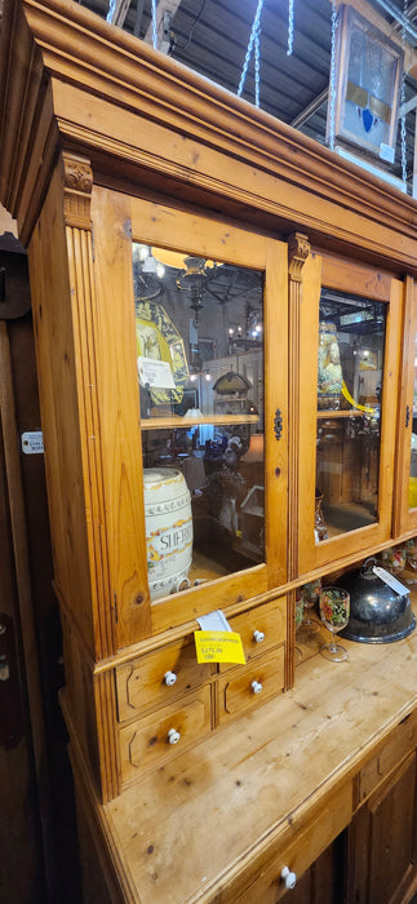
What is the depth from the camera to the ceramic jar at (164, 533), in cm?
75.7
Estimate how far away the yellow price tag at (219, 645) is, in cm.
71.9
